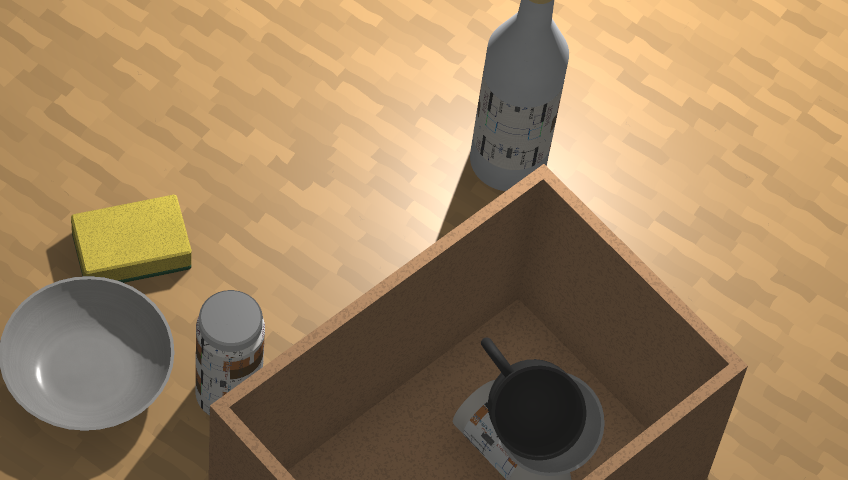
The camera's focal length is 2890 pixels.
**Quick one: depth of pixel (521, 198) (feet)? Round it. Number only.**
8

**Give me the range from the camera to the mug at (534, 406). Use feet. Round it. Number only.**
8

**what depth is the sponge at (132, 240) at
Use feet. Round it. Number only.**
9

